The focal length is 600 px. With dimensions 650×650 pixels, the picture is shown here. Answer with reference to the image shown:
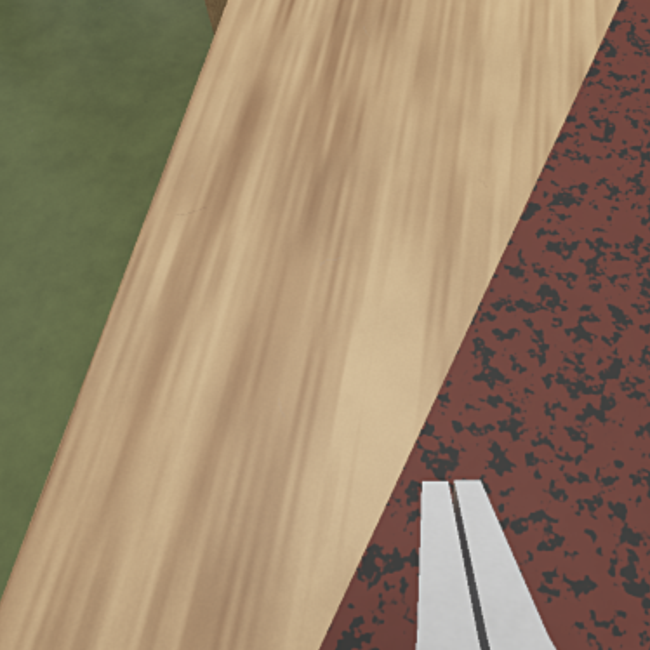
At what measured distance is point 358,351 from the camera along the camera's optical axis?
0.177m

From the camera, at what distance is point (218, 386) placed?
0.576 ft

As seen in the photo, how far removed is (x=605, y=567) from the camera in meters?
0.142

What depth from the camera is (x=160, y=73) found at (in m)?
1.398

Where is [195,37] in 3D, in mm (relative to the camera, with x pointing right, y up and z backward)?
(-294, 659, -1447)

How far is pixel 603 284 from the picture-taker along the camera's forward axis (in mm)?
180

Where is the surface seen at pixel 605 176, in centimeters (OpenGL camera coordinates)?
(9.6, 5.1, -19.9)

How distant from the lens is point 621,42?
0.751 ft

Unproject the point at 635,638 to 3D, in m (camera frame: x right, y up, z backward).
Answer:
(0.074, -0.076, -0.134)

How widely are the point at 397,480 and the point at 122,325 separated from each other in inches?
3.76

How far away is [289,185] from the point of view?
0.209 meters

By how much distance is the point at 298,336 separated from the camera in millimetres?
181

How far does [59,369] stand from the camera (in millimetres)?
1068
